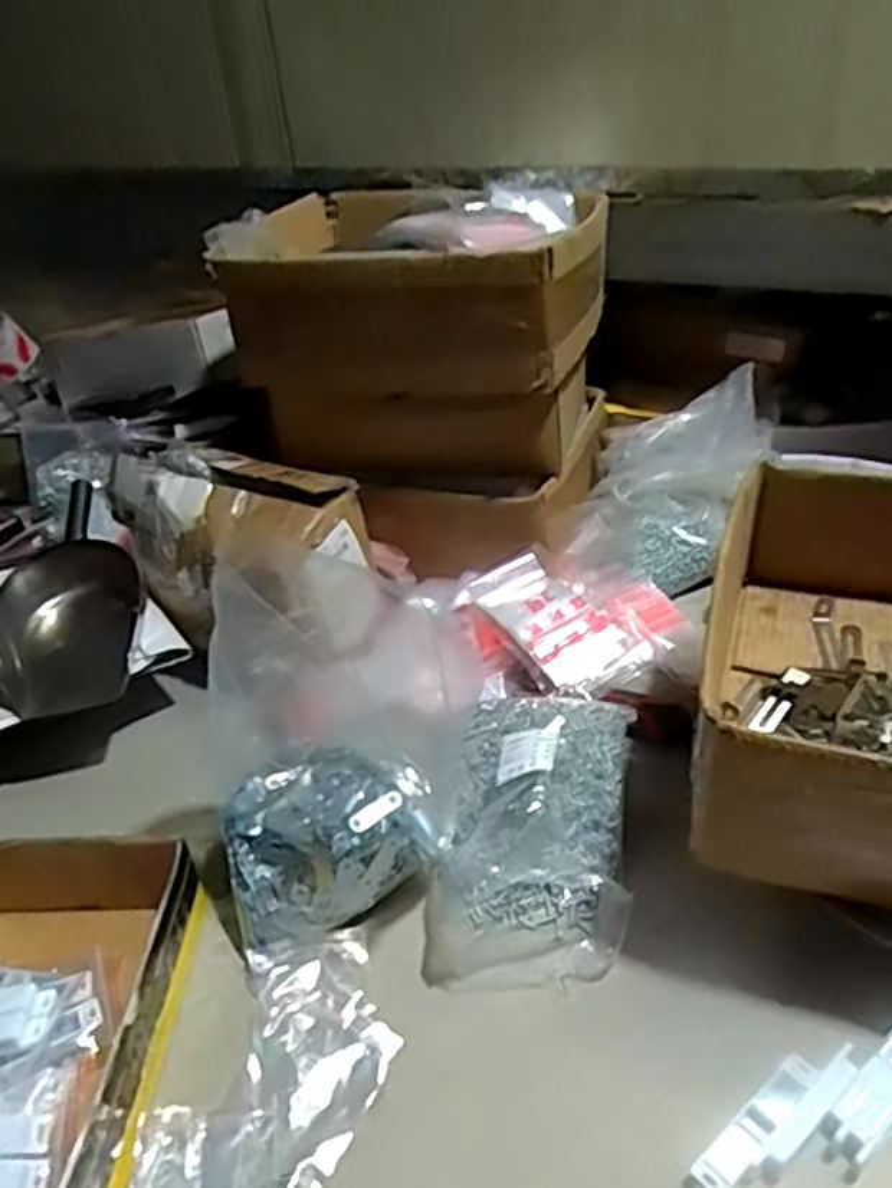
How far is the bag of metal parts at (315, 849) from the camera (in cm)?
64.6
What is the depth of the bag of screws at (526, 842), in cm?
64.8
